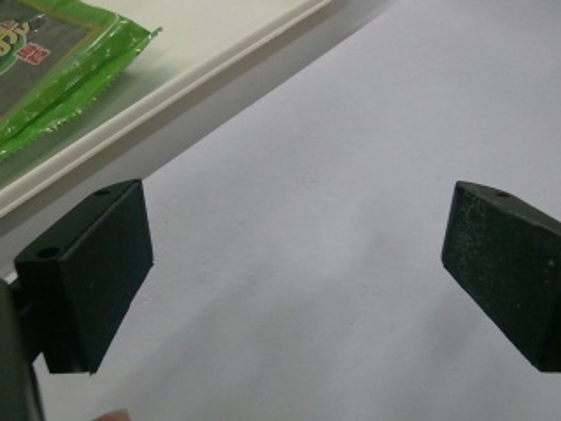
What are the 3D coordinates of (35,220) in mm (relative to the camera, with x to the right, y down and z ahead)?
(-100, 4, 152)

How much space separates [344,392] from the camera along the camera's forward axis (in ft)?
0.382

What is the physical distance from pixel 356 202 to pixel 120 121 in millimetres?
97

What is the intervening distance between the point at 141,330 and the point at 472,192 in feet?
0.361

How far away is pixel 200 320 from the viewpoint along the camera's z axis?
0.425ft

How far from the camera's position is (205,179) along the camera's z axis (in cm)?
16.0

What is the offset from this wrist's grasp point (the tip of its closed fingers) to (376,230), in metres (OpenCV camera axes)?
(0.029, 0.006, 0.033)

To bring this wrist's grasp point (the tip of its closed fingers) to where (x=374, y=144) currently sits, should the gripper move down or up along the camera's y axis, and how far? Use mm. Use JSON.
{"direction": "up", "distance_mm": 31}

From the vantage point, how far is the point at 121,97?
18.7cm

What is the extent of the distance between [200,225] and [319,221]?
0.047 meters

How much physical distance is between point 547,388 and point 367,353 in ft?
0.176

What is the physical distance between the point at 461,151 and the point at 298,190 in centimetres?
7.2

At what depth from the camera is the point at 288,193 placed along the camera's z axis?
155 millimetres

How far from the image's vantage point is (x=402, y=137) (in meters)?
0.168

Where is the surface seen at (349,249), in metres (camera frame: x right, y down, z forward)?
(0.025, 0.015, 0.141)

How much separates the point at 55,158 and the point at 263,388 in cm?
10.8

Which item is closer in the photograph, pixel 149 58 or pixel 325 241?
pixel 325 241

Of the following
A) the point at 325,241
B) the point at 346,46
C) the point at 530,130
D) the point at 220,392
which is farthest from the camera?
the point at 346,46

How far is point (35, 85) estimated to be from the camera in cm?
16.6

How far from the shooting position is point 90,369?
0.231 ft

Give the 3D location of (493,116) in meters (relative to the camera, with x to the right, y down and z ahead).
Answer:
(0.096, -0.042, 0.173)

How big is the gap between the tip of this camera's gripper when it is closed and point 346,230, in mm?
38

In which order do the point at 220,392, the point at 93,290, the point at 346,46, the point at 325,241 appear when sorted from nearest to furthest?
the point at 93,290 < the point at 220,392 < the point at 325,241 < the point at 346,46

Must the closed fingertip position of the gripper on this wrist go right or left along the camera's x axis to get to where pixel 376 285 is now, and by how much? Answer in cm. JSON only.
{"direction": "right", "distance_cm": 2.6}

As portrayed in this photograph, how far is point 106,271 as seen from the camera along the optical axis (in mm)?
78

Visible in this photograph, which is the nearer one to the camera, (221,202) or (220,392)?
(220,392)
